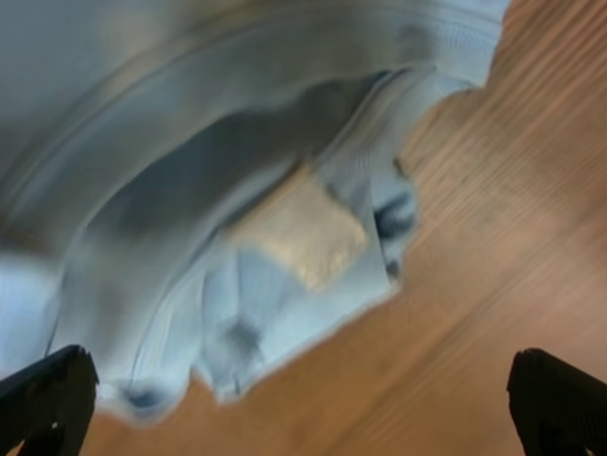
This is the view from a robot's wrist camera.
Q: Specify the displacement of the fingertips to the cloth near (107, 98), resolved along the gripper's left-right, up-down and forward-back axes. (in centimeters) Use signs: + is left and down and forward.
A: [6.6, -4.3, 7.9]
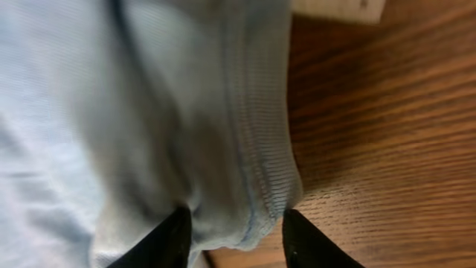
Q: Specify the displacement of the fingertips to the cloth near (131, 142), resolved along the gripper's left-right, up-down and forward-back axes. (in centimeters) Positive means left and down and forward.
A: [4.3, -2.6, 1.7]
